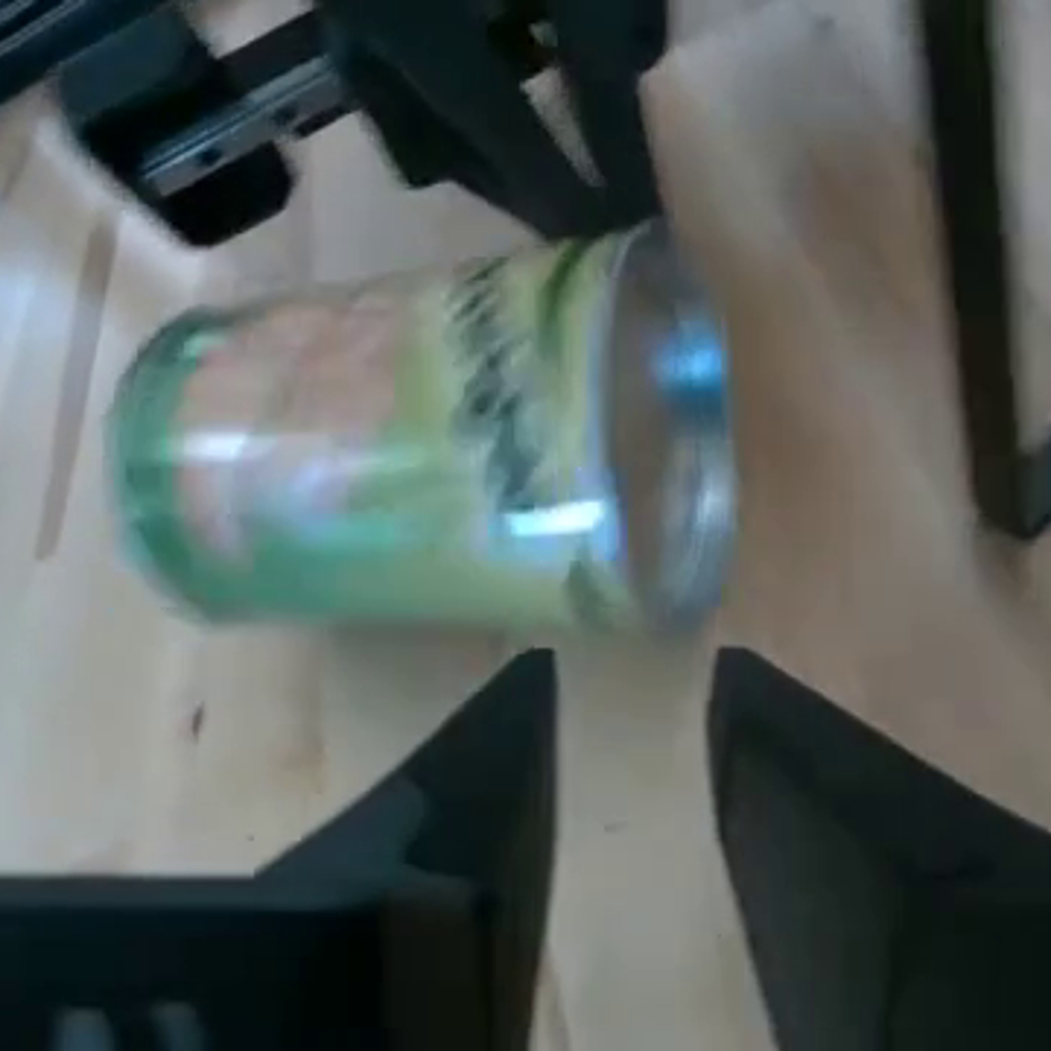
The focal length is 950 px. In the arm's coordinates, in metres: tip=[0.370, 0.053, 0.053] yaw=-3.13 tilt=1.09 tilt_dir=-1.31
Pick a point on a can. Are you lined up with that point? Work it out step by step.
Can: at (421, 439)
Where the gripper would land if lowered vertically: (773, 859)
Error right in the image ≈ -0.026 m
Error up in the image ≈ 0.043 m
Image right, in the arm's axes = (cos(yaw), sin(yaw)) = (cos(-3.13), sin(-3.13)) = (-1.000, -0.012)
Image up, in the arm's axes = (-sin(yaw), cos(yaw)) = (0.012, -1.000)
Move = error right × image right + error up × image up = -0.026 × (-1.000, -0.012) + 0.043 × (0.012, -1.000) = (0.027, -0.043) m
New position = tip + move = (0.370, 0.053) + (0.027, -0.043) = (0.397, 0.010) m
Distance to move = √(0.027² + (-0.043)²) = 0.051 m
Lined up (within 0.02 m)? 0.051 ≥ 0.02, so no
